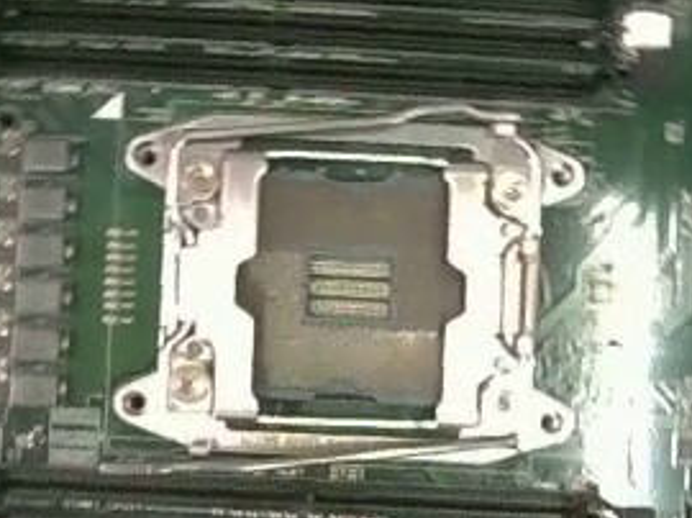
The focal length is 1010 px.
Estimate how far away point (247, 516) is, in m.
0.231
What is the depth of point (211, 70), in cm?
22.8
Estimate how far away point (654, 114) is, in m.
0.232
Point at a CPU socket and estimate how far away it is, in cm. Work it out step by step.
Position in the image: (349, 293)
Endpoints: (162, 275), (536, 290)
Apparent span = √((536 - 162)² + (290 - 275)²) = 374 px
Real span ≈ 8.4 cm
Depth = focal length × real span / apparent span = 1010 × 8.4 / 374 = 22.7 cm
